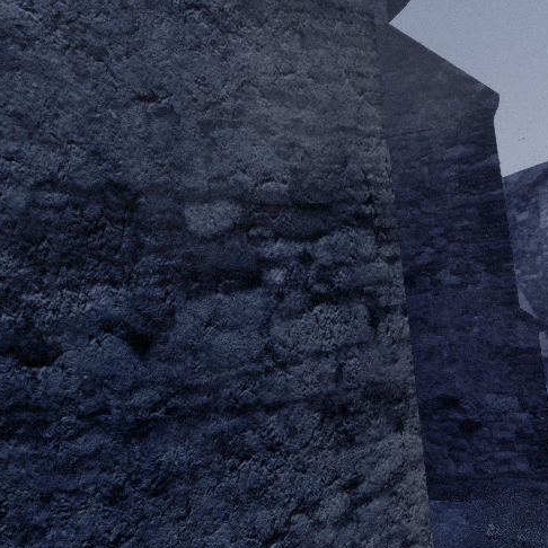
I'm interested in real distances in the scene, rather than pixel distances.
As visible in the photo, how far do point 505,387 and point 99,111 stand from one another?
4945 millimetres

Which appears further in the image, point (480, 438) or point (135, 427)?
point (480, 438)

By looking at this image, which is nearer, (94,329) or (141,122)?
(94,329)

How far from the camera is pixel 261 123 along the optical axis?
1.54 meters

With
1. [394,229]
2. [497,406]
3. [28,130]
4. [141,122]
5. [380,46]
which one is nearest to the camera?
[28,130]

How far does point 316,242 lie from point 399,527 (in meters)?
1.39

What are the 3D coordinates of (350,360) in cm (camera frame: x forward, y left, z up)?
(161, -35, -39)

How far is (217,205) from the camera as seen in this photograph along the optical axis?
56.6 inches

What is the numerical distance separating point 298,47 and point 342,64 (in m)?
0.23

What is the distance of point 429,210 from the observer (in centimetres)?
461

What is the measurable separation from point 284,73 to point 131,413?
4.92ft

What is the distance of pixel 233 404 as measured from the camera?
1392mm

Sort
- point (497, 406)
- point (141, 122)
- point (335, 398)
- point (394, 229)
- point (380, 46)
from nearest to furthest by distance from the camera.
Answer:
point (141, 122) → point (335, 398) → point (394, 229) → point (497, 406) → point (380, 46)

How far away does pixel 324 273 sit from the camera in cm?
159

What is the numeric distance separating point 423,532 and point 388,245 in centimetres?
141

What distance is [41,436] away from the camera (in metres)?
1.15

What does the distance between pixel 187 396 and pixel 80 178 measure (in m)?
0.85

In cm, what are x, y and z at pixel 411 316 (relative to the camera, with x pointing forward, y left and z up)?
(460, -178, -56)

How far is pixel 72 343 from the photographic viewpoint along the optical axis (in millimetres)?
1212

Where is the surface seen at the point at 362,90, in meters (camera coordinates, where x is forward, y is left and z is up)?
(1.76, -0.43, 0.87)

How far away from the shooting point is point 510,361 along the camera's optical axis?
4.27 m

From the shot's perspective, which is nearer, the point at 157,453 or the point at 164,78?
the point at 157,453

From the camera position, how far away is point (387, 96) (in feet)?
15.6
